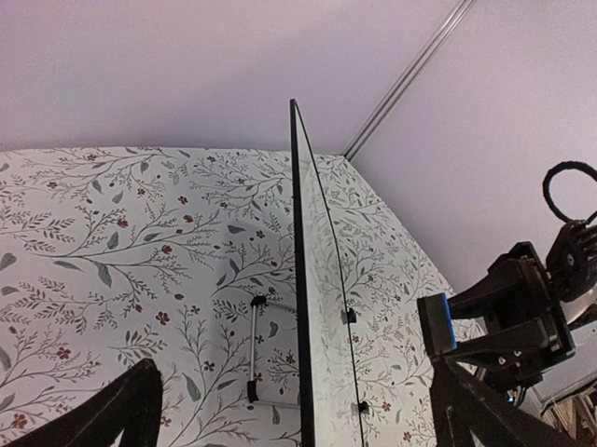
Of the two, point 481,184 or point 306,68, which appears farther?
point 481,184

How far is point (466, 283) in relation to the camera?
799mm

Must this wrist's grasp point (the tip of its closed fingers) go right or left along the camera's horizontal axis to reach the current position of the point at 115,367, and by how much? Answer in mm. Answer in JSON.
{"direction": "left", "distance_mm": 190}

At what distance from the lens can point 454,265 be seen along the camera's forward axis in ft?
2.69

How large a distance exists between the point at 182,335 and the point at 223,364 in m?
0.06

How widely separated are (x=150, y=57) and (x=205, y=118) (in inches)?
7.29

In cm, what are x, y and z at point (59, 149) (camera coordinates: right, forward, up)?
(-38.3, 41.0, 11.3)

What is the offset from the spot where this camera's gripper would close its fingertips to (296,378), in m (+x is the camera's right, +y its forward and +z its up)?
(0.001, 0.288, -0.157)

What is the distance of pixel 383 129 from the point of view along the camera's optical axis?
938 millimetres

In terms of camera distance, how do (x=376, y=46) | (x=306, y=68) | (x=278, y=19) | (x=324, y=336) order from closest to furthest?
(x=324, y=336) < (x=278, y=19) < (x=306, y=68) < (x=376, y=46)

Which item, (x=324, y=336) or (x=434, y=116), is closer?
(x=324, y=336)

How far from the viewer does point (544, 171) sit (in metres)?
0.63

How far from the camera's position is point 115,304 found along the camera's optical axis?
321mm

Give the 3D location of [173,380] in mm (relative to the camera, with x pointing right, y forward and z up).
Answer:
(-133, 301, -177)

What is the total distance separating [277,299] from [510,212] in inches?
25.51

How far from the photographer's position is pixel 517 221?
689 mm

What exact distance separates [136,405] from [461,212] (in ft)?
2.90

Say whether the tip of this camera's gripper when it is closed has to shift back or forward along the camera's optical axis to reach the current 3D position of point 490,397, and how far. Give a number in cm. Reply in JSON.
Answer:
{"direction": "back", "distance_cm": 3.0}

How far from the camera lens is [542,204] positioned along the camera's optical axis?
25.09 inches

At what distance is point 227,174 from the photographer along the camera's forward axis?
1.976ft

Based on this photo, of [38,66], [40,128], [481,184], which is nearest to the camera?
[38,66]

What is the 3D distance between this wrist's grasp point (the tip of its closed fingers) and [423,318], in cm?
11.7

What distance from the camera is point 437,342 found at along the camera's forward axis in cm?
16.6

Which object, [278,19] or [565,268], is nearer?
[565,268]

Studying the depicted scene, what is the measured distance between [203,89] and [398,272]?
55.7cm

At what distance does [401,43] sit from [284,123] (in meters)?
0.39

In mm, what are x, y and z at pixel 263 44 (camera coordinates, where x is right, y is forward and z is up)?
(-58, 519, 320)
